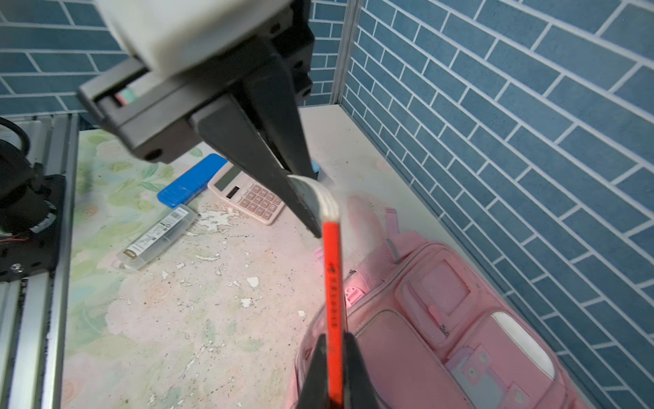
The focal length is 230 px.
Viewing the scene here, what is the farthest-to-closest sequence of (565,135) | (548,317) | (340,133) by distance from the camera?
(340,133) > (548,317) > (565,135)

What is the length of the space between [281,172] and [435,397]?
37.3cm

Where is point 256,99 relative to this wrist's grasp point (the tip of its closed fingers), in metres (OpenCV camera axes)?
(-0.033, -0.096, 0.004)

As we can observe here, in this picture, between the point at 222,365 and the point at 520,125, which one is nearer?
the point at 222,365

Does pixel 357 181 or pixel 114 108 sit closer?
pixel 114 108

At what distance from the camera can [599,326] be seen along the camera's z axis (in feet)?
1.28

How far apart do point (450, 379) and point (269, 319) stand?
0.945 ft

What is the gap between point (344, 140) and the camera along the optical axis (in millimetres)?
740

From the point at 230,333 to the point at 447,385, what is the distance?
331 mm

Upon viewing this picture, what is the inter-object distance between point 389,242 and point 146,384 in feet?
1.39

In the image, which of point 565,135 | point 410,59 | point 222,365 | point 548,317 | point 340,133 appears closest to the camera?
point 222,365

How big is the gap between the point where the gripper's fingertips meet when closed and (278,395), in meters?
0.31

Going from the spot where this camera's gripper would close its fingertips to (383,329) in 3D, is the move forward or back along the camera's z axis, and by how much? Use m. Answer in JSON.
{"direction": "forward", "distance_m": 0.260}

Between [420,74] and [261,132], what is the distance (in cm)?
58.4

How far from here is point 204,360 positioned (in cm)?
33.5

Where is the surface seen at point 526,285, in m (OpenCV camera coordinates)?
(0.406, 0.141, 0.476)

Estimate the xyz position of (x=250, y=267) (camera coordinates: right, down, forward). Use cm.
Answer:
(-14.9, 9.6, 42.8)

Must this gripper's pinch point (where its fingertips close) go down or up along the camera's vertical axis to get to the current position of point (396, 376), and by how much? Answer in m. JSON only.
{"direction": "down", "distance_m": 0.165}

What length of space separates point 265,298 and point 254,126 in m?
0.35

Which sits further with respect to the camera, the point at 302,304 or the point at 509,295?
the point at 509,295

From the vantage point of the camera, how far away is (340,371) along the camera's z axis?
7.0cm

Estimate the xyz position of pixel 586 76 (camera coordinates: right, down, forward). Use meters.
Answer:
(0.370, -0.183, 0.332)

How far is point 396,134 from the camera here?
0.67 meters

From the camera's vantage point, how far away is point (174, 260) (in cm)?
40.6

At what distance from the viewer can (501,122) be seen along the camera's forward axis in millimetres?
440

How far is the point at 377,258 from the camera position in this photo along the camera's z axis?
43.0 cm

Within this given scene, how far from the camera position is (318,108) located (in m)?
0.82
